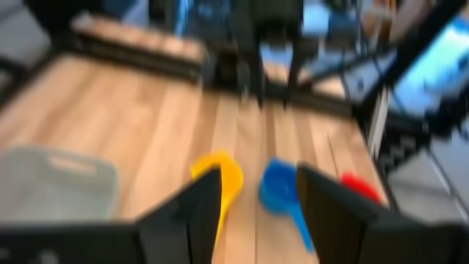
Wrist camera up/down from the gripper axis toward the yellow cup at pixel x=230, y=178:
Down
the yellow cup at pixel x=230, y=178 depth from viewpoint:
37.6 centimeters
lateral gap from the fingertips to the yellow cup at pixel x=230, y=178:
Left: 2.1 centimeters
